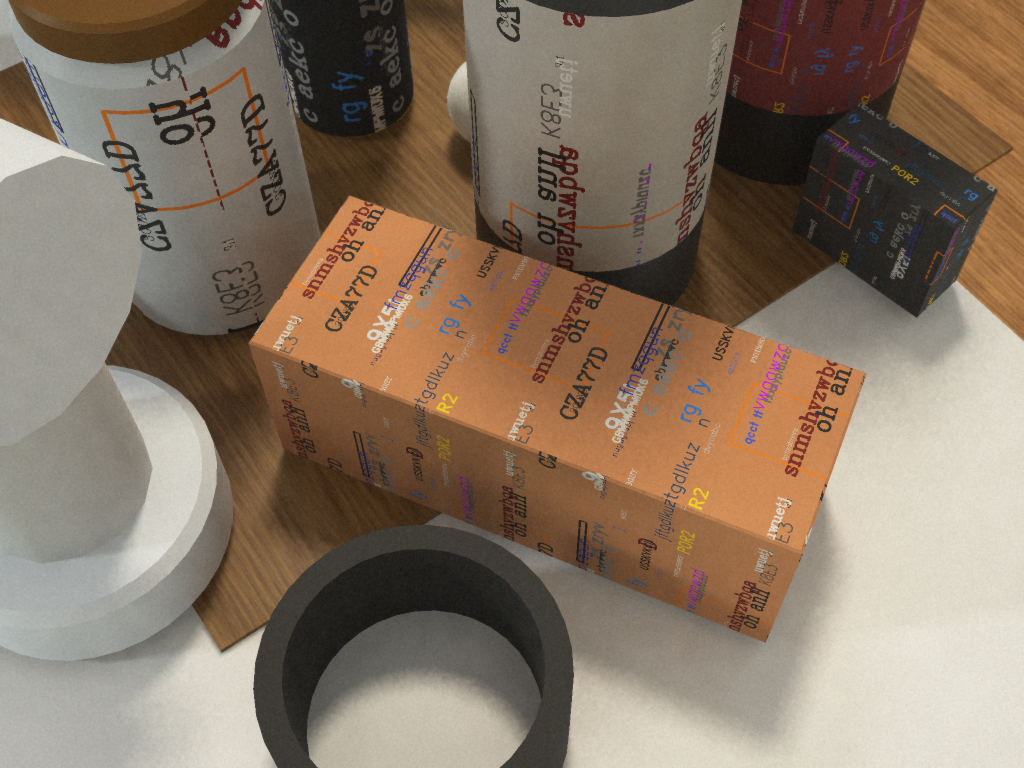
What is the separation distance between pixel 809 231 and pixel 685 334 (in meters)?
0.128

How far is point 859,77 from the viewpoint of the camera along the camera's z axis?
475 millimetres

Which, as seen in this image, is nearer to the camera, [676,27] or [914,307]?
[676,27]

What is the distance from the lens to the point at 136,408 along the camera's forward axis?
425 millimetres

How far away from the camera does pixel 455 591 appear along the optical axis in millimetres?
407

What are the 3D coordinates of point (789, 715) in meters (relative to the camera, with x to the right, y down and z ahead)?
(0.089, 0.106, 0.402)

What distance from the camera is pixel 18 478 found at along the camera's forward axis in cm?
35.1

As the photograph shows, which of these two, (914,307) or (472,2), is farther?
(914,307)

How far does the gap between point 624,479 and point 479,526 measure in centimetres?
8.3

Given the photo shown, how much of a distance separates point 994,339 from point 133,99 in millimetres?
323

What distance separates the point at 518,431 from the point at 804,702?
13.0 centimetres

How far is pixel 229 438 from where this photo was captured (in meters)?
0.458

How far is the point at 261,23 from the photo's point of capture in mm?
390

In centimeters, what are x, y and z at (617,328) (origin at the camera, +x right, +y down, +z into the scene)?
(3.4, -1.8, 39.9)

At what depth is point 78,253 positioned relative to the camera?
11.91 inches

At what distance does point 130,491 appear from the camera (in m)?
0.394

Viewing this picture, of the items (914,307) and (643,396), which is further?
(914,307)
